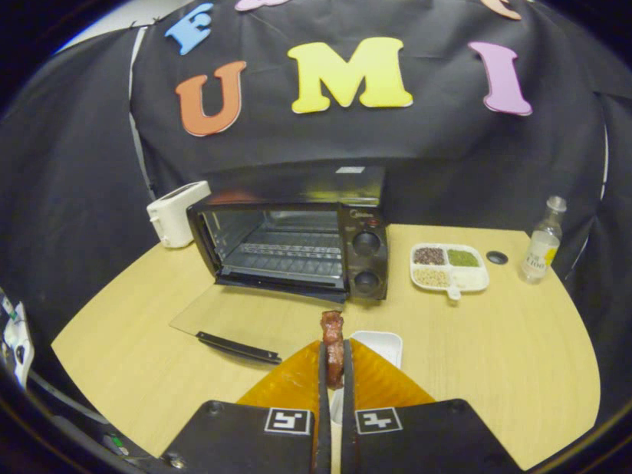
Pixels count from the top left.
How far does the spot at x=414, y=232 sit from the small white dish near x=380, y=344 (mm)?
405 mm
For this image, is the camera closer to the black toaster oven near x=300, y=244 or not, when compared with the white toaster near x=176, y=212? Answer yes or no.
yes
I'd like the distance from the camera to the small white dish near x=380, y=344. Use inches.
11.1 in
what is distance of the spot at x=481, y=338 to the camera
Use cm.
27.3 cm
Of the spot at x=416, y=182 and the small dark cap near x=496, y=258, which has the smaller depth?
the small dark cap near x=496, y=258
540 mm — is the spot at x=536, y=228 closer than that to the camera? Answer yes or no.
yes
